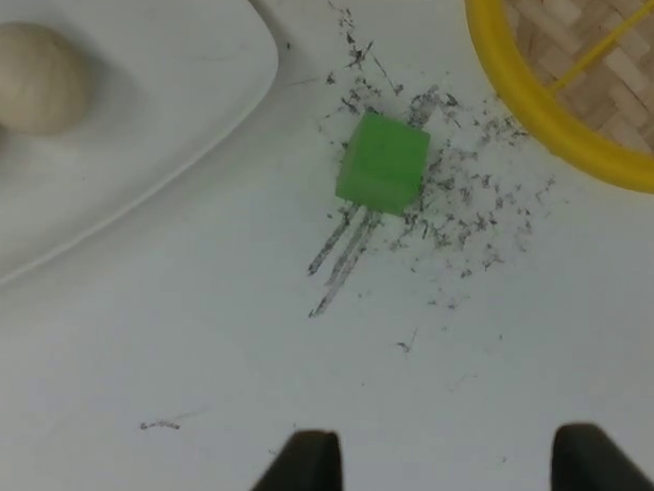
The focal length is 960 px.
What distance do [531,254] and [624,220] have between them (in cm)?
6.5

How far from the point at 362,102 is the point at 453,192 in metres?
0.069

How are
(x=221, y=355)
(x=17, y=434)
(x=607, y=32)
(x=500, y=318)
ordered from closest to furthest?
(x=17, y=434), (x=221, y=355), (x=500, y=318), (x=607, y=32)

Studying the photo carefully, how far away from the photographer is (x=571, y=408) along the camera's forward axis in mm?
486

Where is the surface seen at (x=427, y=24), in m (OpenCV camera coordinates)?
(0.057, -0.126, 0.548)

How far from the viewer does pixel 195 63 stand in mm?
495

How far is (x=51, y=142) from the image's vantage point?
46.5 centimetres

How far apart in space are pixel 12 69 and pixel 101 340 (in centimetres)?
12.4

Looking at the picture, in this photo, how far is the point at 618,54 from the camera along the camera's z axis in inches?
21.04

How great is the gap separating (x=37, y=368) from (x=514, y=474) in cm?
22.8

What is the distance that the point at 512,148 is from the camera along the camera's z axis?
53.3 centimetres

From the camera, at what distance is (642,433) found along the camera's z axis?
49.0 cm

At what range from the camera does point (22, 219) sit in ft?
1.475

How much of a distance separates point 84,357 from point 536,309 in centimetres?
22.7

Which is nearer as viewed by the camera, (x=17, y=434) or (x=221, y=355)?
(x=17, y=434)

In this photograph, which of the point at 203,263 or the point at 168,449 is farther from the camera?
the point at 203,263

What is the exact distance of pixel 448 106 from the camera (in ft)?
1.745

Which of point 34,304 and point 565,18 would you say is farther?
point 565,18

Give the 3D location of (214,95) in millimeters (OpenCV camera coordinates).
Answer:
(-56, -75, 489)

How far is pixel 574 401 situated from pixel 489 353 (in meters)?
0.051

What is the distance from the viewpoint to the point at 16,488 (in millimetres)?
415

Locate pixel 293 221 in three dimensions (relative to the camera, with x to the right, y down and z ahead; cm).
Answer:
(-1.7, -1.2, 48.7)

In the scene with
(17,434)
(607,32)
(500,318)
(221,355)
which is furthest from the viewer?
(607,32)
